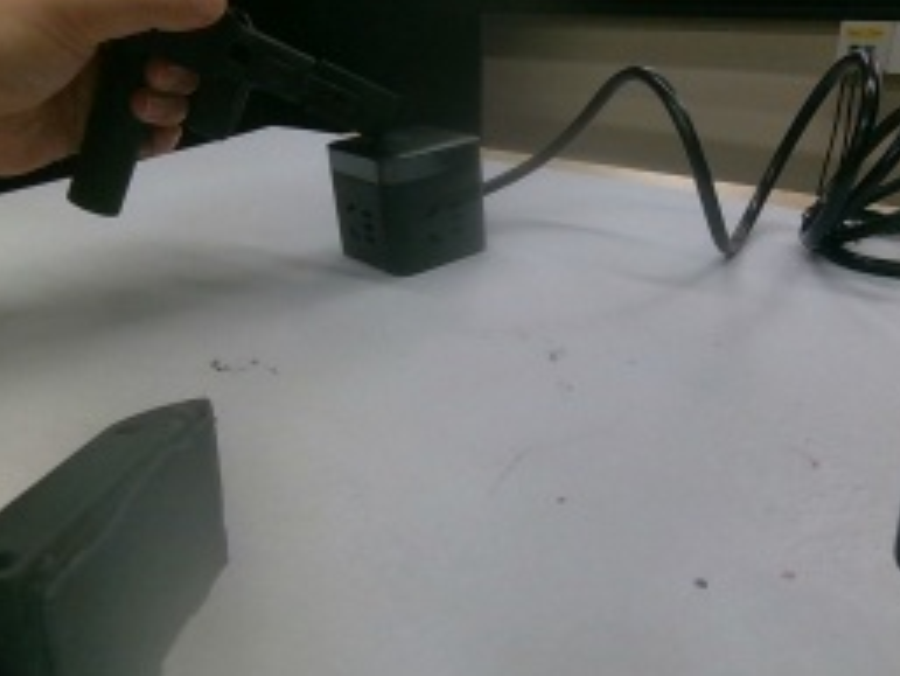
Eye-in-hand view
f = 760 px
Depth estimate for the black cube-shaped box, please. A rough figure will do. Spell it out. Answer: Thirty-four centimetres
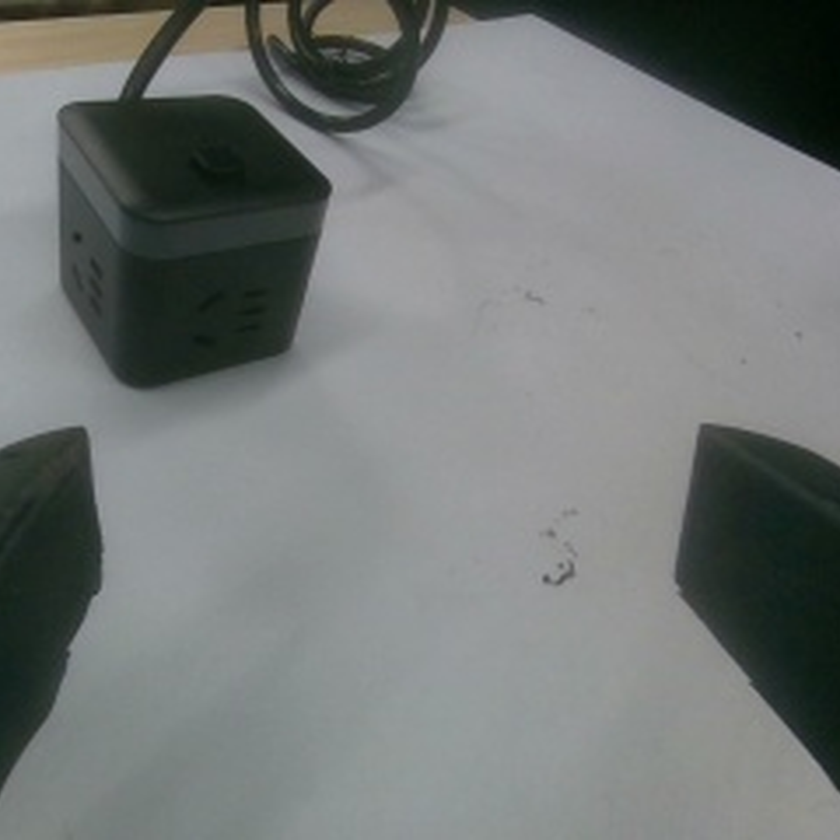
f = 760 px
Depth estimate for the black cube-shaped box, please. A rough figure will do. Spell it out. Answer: Nineteen centimetres
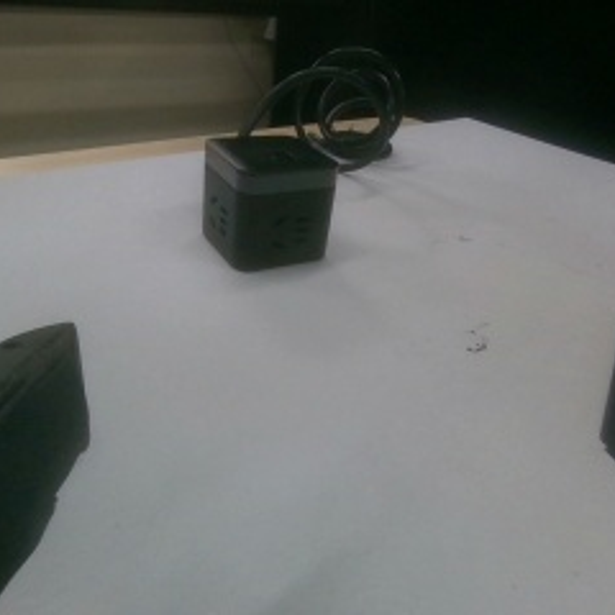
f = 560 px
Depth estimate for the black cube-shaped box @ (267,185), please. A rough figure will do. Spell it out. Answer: Twenty-eight centimetres
